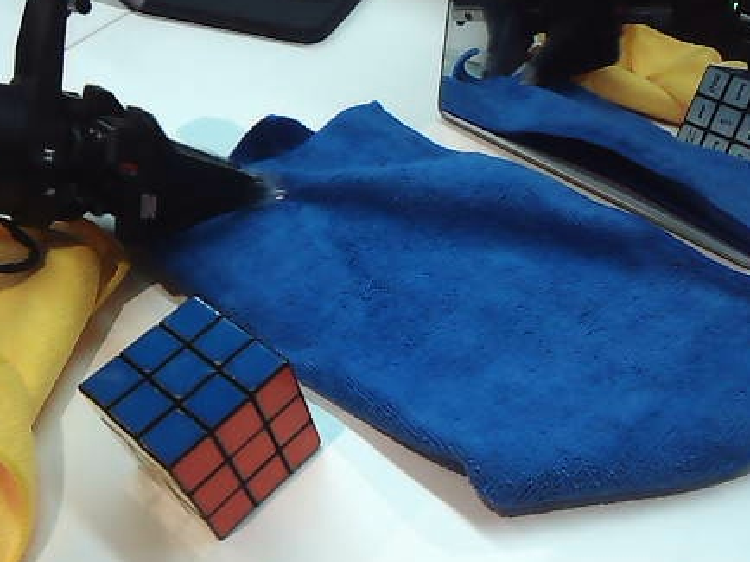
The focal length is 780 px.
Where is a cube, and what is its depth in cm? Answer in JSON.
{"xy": [204, 400], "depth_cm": 27.8}
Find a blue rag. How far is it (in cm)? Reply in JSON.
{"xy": [508, 322], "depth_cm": 34.7}
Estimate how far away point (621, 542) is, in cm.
28.9
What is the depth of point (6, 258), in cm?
38.2
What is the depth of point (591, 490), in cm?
28.7
